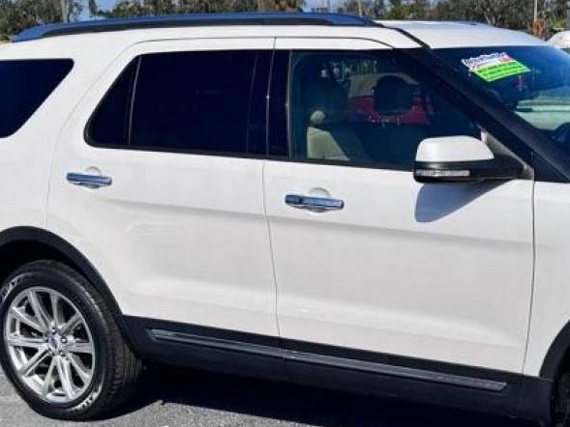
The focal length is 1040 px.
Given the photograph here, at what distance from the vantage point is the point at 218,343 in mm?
4691

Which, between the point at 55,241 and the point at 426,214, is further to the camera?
the point at 55,241

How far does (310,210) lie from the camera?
4.27 m

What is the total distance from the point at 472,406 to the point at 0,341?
2674 millimetres

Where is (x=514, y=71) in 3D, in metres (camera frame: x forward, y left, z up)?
(4.31, -0.96, 0.60)

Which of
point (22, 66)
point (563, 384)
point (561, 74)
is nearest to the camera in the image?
point (563, 384)

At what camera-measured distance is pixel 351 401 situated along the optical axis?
531 centimetres

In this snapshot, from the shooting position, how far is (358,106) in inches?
169

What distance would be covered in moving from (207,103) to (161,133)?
0.28 meters

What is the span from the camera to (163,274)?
190 inches

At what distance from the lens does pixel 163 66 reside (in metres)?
4.90

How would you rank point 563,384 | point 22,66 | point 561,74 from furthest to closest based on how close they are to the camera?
point 22,66 > point 561,74 > point 563,384

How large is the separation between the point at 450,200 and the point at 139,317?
1.73 meters

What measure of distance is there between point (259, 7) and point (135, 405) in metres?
16.3

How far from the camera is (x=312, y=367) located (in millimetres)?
4409

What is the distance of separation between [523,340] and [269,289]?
1182 millimetres

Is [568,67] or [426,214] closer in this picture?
[426,214]

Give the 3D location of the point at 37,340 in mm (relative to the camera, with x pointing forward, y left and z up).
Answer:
(5402, 1228, -647)

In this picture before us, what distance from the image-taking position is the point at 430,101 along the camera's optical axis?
4.09 m

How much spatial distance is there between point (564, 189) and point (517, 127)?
33 centimetres

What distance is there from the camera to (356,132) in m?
4.28

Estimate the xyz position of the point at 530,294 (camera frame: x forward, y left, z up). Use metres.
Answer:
(3.77, -0.91, -0.30)

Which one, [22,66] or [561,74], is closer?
[561,74]
